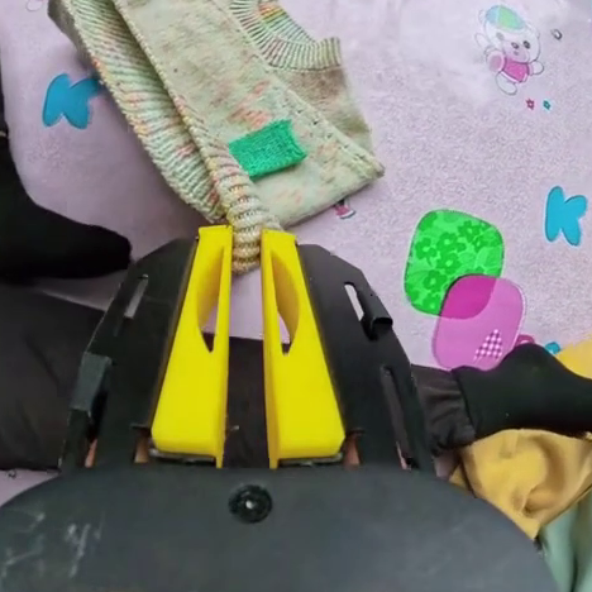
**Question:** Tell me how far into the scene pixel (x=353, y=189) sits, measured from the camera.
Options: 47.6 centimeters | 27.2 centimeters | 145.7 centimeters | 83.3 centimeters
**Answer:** 47.6 centimeters

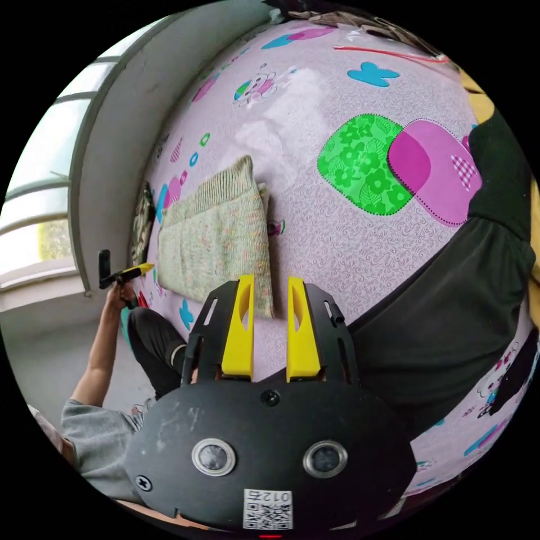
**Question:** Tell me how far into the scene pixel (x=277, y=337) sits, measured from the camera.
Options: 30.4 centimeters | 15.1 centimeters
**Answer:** 30.4 centimeters

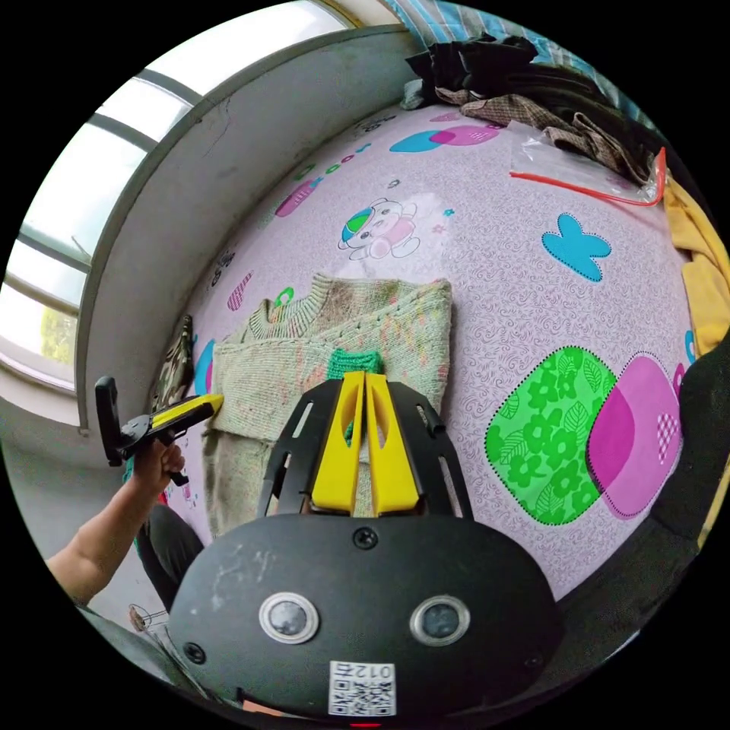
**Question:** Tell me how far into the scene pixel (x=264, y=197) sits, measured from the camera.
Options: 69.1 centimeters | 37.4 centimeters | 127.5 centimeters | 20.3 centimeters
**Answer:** 69.1 centimeters

